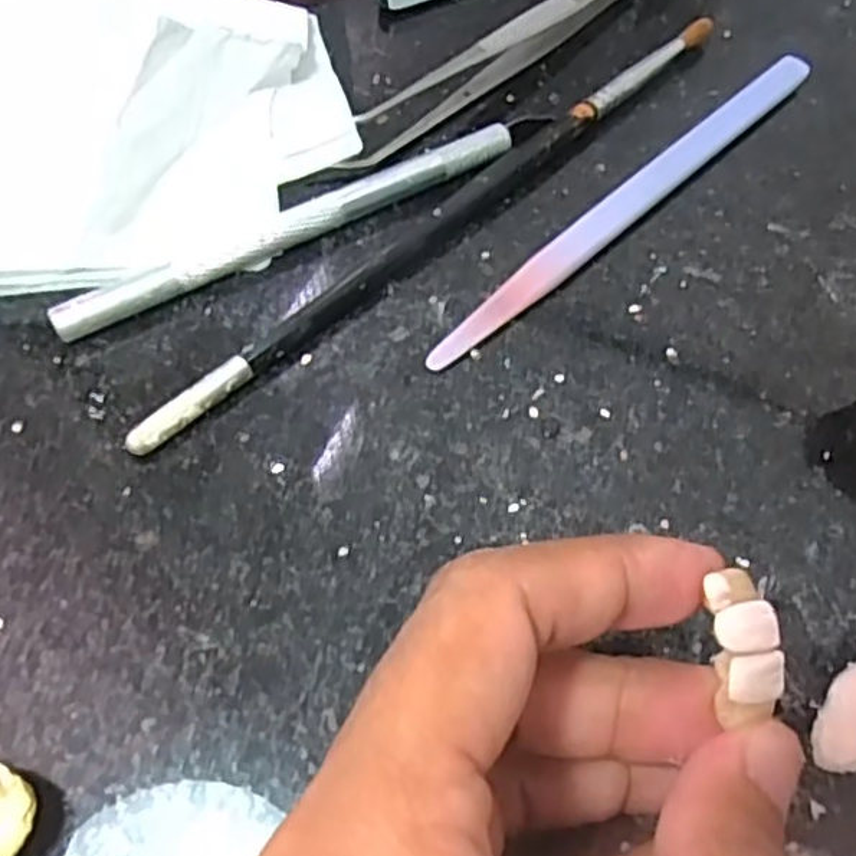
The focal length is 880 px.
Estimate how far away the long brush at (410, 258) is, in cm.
21.2
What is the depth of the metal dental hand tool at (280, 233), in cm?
20.6
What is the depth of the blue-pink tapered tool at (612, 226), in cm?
21.8
